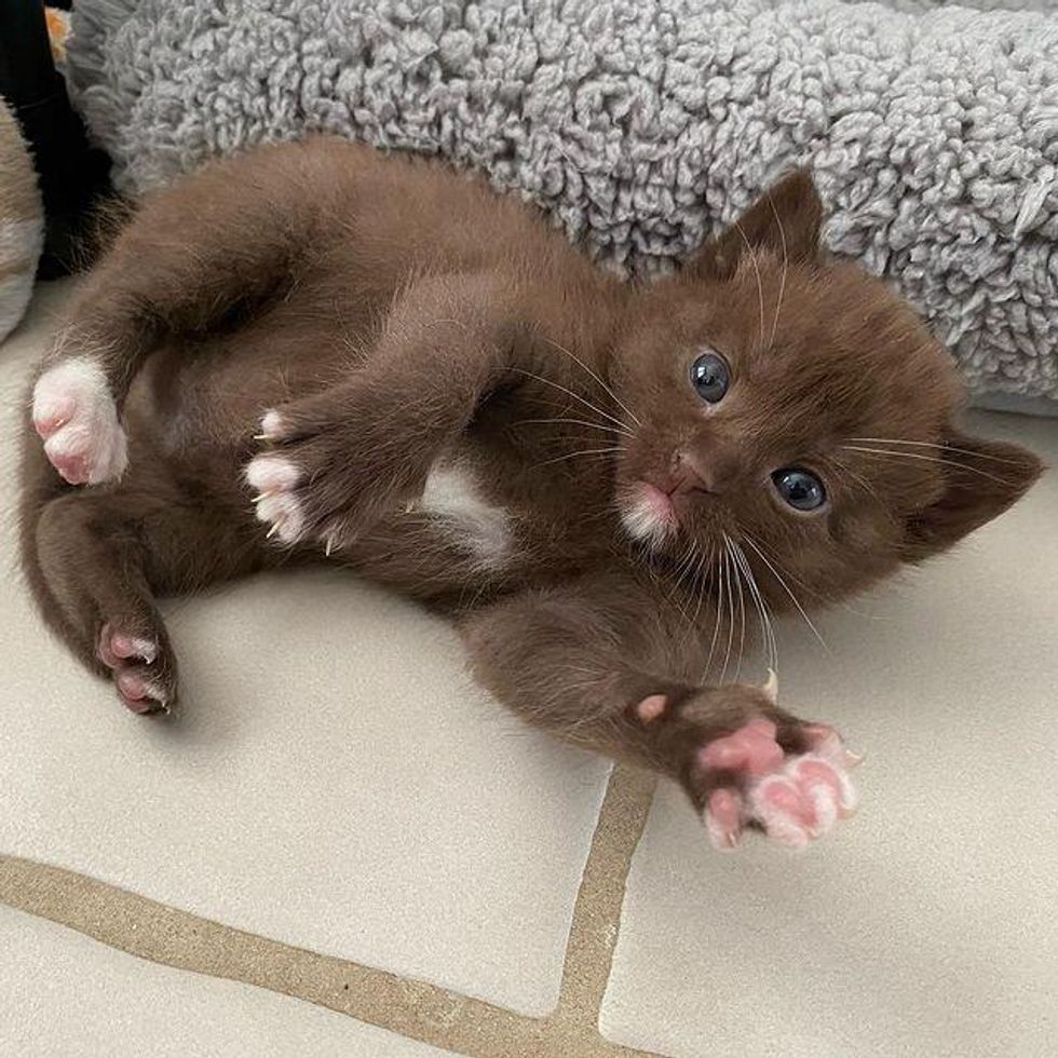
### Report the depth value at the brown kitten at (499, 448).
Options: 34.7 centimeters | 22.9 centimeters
34.7 centimeters

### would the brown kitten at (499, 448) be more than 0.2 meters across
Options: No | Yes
No

